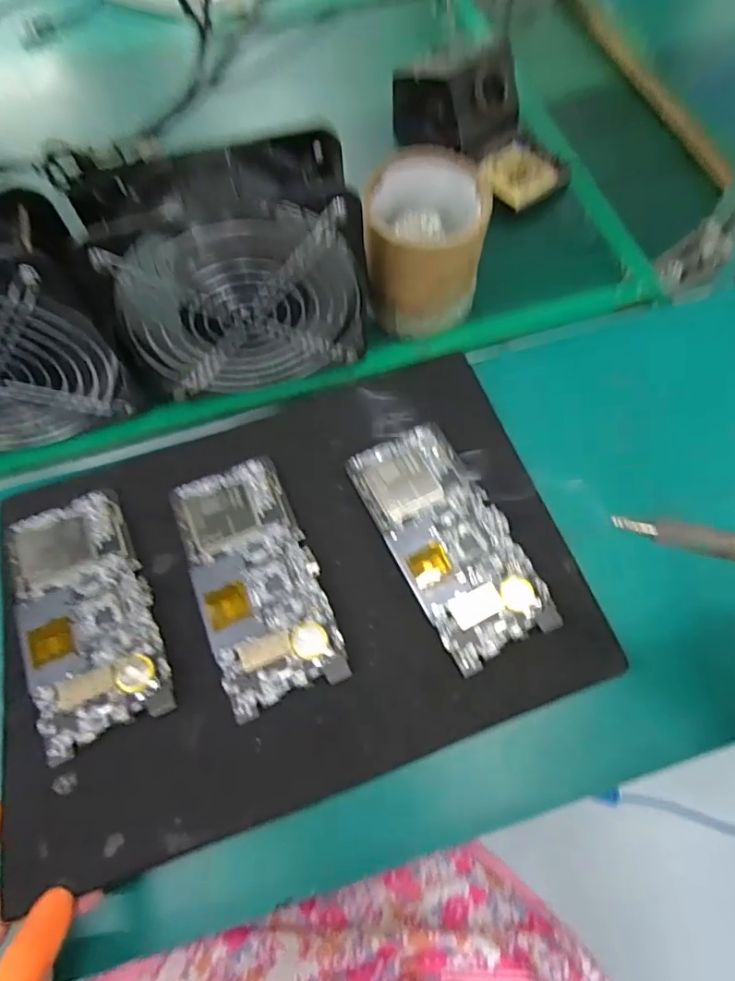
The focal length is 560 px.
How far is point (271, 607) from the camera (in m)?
0.344
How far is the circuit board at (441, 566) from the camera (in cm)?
36.1
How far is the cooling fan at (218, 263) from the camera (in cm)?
35.0
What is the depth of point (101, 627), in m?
0.328
